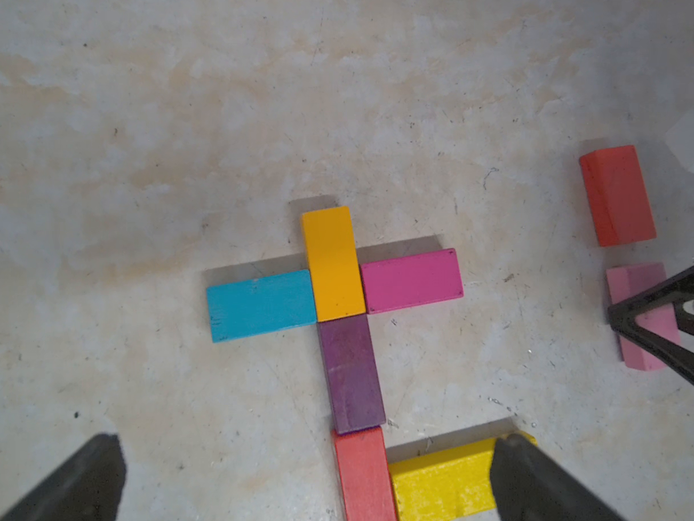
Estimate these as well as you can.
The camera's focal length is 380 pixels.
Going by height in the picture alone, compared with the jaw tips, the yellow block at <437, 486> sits lower.
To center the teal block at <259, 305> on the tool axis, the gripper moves 19mm left and 47mm down.
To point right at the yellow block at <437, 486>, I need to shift 80mm right and 131mm down.
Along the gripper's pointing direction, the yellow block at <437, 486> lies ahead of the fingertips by 67mm.
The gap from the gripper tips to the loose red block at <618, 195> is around 265mm.
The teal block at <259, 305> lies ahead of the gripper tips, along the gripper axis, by 111mm.
